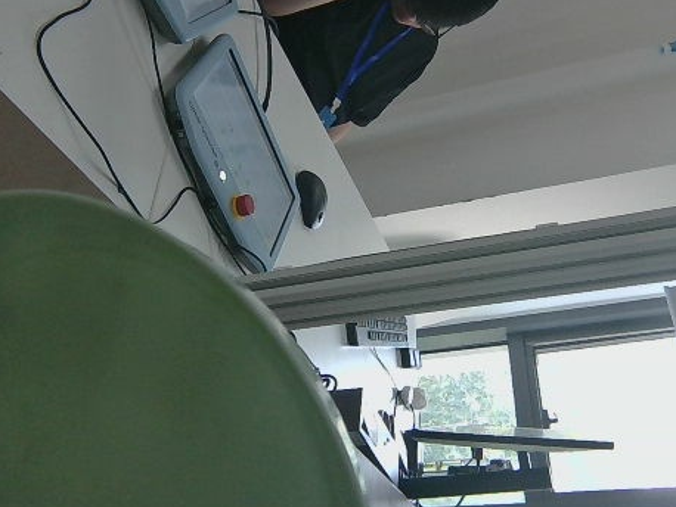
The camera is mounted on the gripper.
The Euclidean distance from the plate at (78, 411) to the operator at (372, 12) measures 1449 millimetres.
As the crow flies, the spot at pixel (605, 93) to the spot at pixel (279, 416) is 2563 millimetres.
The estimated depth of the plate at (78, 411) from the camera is 212 millimetres.
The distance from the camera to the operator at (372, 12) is 1527 millimetres.
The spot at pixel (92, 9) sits 729 millimetres from the camera.
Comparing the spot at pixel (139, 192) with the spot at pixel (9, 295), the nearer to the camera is the spot at pixel (9, 295).
